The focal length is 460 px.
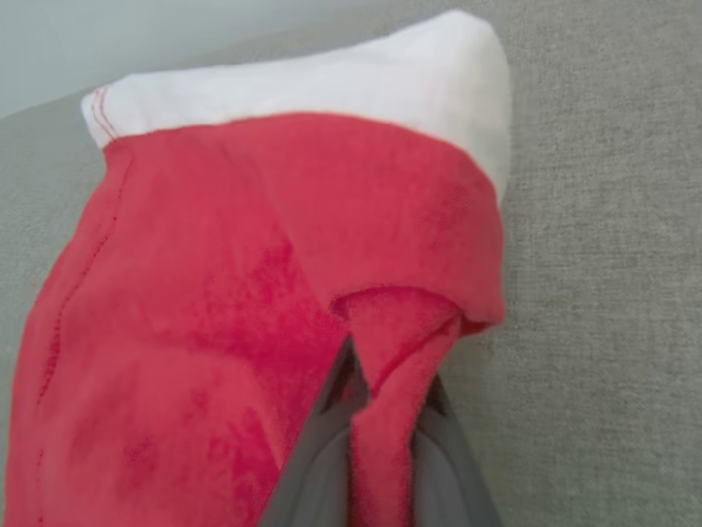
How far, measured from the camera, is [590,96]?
15.7cm

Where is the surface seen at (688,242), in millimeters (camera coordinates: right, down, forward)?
(93, -6, 119)

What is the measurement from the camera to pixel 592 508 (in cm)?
10.3

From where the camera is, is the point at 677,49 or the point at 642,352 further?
the point at 677,49

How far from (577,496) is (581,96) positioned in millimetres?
131

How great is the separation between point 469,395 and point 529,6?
165 millimetres

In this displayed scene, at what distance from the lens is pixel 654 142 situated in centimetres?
13.7

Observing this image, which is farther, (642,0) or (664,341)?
(642,0)

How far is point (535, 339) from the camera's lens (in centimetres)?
12.8

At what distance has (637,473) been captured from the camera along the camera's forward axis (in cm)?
10.1

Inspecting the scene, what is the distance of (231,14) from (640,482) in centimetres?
54.5

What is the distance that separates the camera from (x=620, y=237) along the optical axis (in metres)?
0.129

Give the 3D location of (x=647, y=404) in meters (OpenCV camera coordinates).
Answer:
(0.076, 0.036, 0.107)

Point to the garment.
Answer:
(232,333)

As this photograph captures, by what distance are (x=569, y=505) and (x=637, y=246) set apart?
0.244ft

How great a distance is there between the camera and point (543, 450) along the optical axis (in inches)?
4.49

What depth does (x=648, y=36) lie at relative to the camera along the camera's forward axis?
0.514 feet

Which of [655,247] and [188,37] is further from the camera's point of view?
[188,37]
